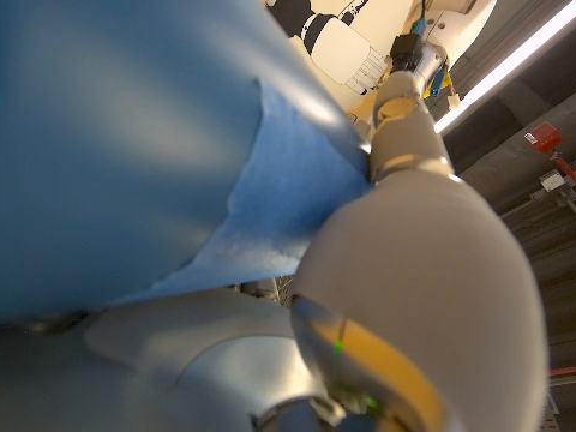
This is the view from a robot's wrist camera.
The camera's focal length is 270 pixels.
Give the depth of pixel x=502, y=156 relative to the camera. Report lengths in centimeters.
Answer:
Approx. 239 cm
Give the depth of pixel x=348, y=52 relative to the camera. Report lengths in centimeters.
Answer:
Approx. 357 cm
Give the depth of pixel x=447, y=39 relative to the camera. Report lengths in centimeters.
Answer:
Approx. 34 cm
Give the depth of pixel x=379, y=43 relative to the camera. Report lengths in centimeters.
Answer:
Approx. 350 cm
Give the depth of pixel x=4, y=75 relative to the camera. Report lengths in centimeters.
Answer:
Approx. 4 cm
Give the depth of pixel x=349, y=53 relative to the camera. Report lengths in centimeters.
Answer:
Approx. 358 cm
